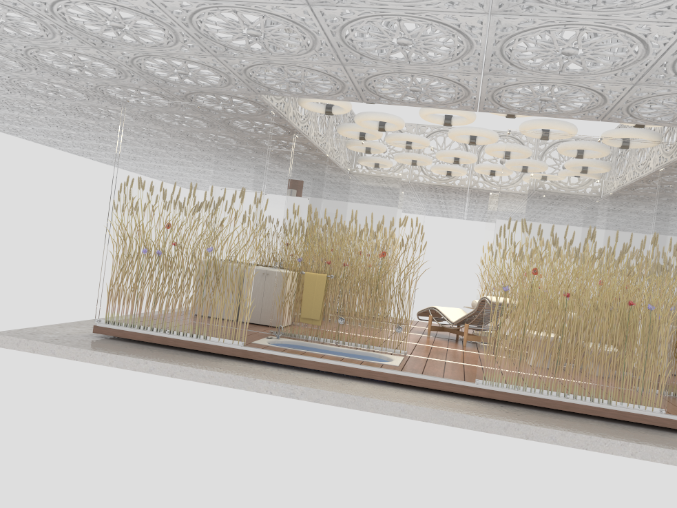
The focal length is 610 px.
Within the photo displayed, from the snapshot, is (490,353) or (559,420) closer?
(559,420)

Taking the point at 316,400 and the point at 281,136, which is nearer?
the point at 316,400

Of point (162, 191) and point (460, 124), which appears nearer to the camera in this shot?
point (162, 191)

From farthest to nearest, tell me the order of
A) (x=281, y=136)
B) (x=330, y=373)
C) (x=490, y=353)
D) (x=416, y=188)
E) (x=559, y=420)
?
(x=281, y=136), (x=416, y=188), (x=330, y=373), (x=490, y=353), (x=559, y=420)

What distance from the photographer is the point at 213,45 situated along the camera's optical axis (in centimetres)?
533

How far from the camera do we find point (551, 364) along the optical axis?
19.8ft

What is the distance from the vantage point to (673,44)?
4.07 metres

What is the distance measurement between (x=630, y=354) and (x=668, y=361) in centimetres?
34

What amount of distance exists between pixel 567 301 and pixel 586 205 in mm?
970

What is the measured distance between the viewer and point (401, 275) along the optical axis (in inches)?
299

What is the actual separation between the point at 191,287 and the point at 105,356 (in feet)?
3.76

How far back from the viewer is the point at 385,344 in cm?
761

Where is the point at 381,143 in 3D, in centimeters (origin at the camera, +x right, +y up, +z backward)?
(54, 139, -770)

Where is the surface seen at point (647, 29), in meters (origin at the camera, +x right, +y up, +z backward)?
(1.98, 1.44, -3.91)

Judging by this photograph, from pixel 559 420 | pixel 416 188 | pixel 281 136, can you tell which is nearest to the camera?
pixel 559 420

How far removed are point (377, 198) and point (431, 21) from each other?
3607 mm

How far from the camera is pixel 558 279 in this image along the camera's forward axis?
19.8 ft

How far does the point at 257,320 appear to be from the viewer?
28.4 feet

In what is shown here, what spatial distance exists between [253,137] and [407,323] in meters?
2.91

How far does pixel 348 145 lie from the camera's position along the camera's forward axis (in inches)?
306

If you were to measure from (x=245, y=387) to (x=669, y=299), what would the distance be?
4174mm

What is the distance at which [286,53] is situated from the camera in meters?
5.29

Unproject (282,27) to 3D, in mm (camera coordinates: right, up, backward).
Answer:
(-432, 1732, -4683)
